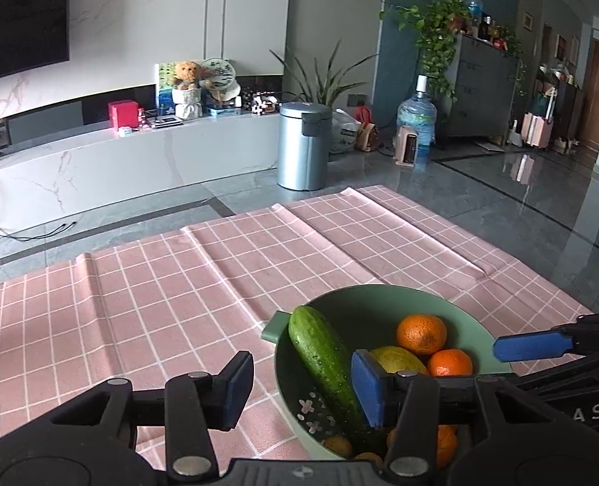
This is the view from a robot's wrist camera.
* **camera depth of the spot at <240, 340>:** 375mm
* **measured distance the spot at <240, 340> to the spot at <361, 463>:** 332mm
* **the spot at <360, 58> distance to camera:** 2266mm
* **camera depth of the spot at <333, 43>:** 2102mm
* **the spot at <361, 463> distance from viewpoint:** 58mm
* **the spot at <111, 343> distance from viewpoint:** 349mm
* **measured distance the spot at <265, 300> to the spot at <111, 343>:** 186mm
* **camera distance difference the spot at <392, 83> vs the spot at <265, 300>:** 2083mm
